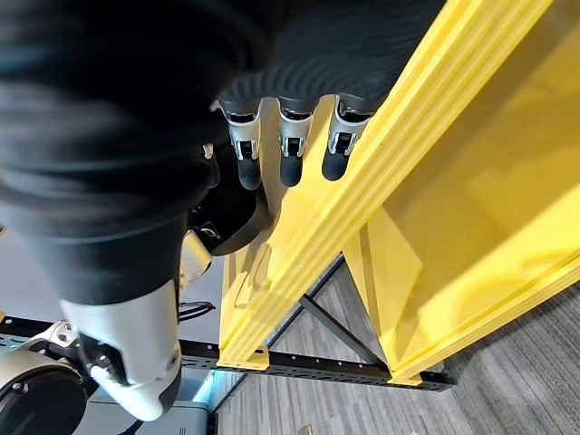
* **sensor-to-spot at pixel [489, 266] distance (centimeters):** 45.2
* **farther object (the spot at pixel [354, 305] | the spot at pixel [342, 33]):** spot at pixel [354, 305]
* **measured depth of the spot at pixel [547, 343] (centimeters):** 49.0
